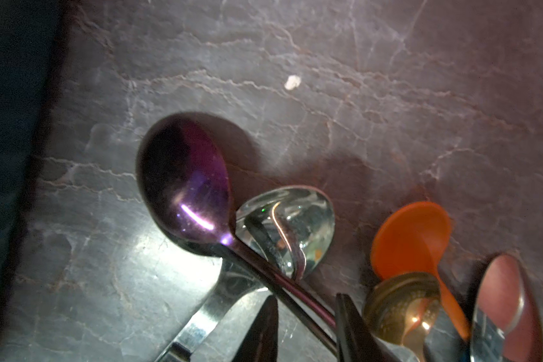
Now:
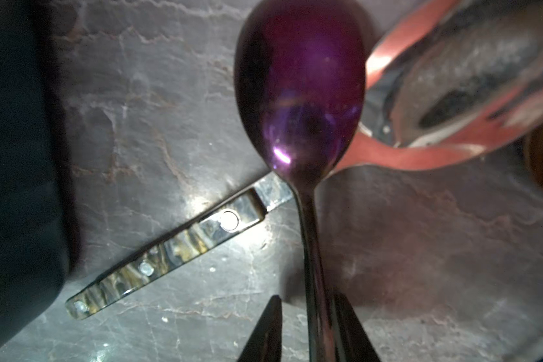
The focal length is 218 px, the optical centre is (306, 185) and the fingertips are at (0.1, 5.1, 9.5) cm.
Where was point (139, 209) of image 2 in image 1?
[75, 317]
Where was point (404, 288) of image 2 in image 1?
out of view
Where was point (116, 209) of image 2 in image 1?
[51, 314]
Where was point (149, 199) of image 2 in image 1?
[87, 310]
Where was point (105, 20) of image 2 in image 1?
[90, 179]
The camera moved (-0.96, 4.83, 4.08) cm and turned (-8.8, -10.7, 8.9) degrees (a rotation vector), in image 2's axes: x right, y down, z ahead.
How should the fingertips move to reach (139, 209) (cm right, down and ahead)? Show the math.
Same point in image 1: (75, 317)
Lens distortion: small, but non-square pixels can throw off triangulation
Depth ≈ 9.6 cm
Right of the camera = (x - centre x) · depth / focal length = (139 - 306) · 9.6 / 218 = -7.4 cm
Down from the camera = (y - centre y) · depth / focal length = (209 - 185) · 9.6 / 218 = 1.1 cm
Offset = (right, down, depth) - fingertips = (-7.4, 1.1, 9.6) - (0.1, 5.1, 9.5) = (-7.5, -4.0, 0.1) cm
Between the fingers? no
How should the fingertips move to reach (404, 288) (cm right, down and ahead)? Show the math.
Same point in image 1: out of view, so can't triangulate
Depth ≈ 9.5 cm
Right of the camera ≈ 4.3 cm
Down from the camera ≈ 4.2 cm
Offset = (right, down, depth) - fingertips = (4.3, 4.2, 9.5) - (0.1, 5.1, 9.5) = (4.2, -0.9, 0.0) cm
Between the fingers? maybe
